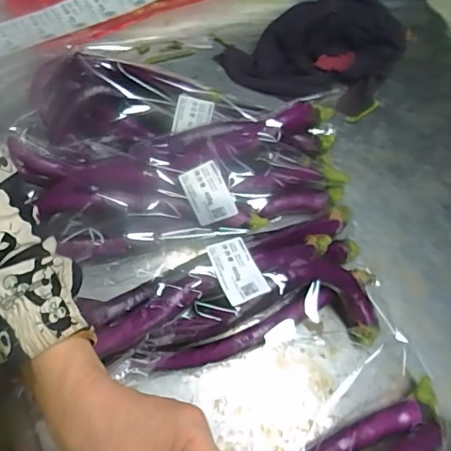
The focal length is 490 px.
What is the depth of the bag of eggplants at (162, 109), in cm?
52.7
